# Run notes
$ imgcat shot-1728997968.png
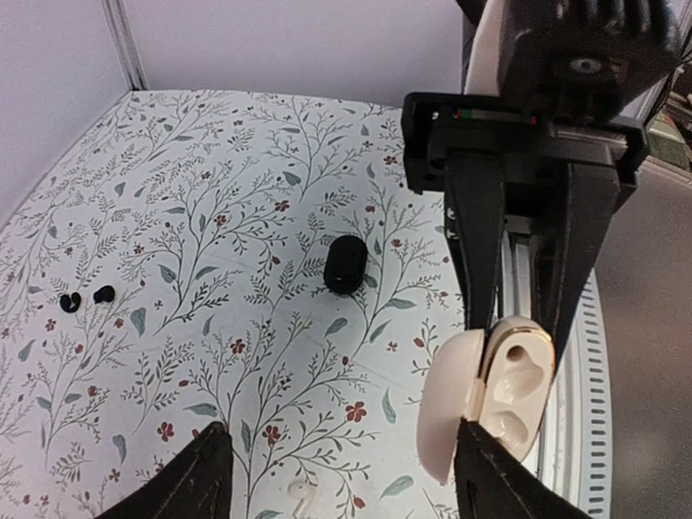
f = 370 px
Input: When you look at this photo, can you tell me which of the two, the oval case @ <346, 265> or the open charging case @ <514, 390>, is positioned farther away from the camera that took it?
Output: oval case
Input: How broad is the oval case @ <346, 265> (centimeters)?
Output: 3.8
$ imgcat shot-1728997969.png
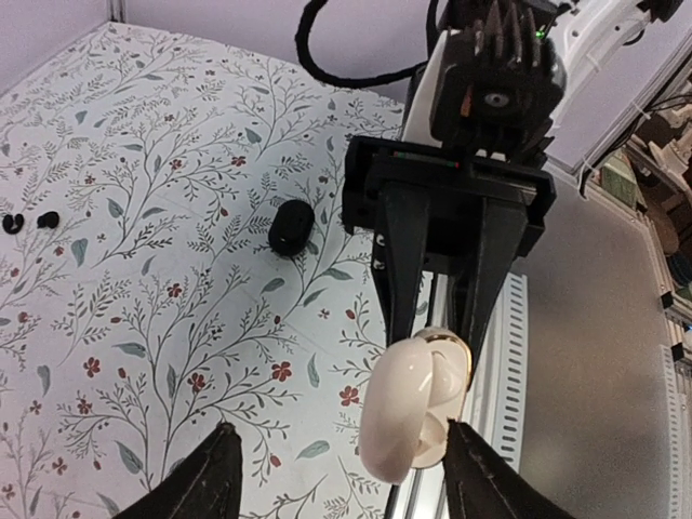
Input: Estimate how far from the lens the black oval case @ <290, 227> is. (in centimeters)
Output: 35.9
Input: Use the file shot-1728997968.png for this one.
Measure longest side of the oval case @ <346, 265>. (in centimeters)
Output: 6.3
